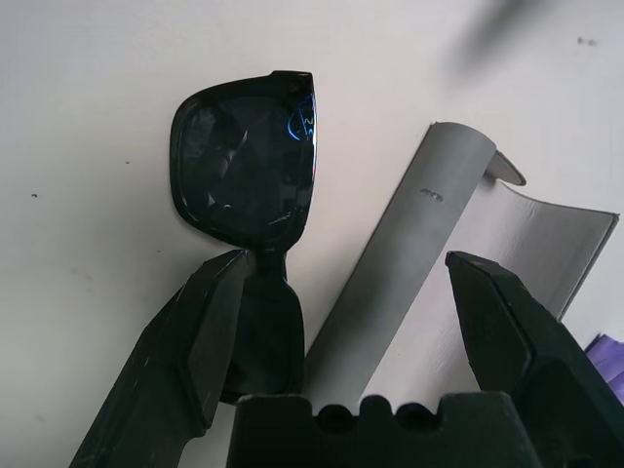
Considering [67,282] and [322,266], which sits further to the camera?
[322,266]

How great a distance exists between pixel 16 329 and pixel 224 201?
0.286ft

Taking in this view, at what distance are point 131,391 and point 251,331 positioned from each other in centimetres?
9.0

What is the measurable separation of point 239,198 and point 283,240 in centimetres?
2.4

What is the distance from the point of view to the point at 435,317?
22.3 cm

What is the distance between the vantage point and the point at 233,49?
0.459ft

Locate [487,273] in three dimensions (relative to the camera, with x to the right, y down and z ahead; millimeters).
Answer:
(49, 11, 104)

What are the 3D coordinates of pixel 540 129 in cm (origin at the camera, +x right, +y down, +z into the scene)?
(13.2, -5.9, 21.7)

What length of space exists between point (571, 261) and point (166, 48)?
207mm

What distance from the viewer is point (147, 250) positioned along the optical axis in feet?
0.48

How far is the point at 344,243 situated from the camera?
18.4cm

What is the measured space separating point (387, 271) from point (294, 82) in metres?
0.09

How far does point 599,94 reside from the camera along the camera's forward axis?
0.749 ft

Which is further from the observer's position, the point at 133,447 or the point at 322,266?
the point at 322,266

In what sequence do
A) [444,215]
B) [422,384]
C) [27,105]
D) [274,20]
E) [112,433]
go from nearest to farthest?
[112,433]
[27,105]
[274,20]
[444,215]
[422,384]

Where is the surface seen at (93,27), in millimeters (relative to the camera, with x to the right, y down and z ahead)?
(-69, -65, 121)

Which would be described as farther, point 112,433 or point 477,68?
point 477,68

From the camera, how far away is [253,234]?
0.15 m

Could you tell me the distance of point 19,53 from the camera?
0.12 meters

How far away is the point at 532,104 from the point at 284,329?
0.18 m

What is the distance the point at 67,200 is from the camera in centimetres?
13.2

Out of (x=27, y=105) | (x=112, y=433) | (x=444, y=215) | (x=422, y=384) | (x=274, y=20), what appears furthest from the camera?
(x=422, y=384)

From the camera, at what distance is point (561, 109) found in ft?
0.72
